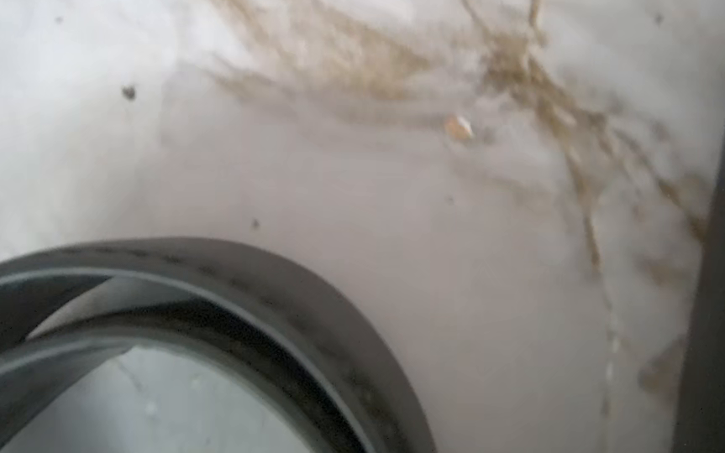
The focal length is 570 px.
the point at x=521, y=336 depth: 10.0 cm
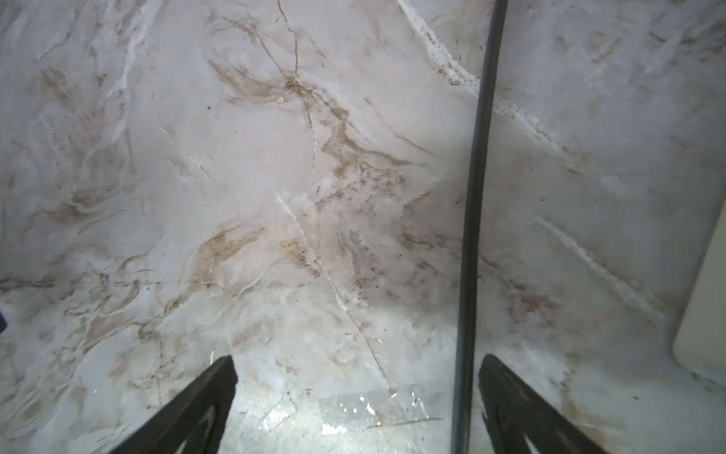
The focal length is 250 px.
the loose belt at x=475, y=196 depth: 14.5 cm
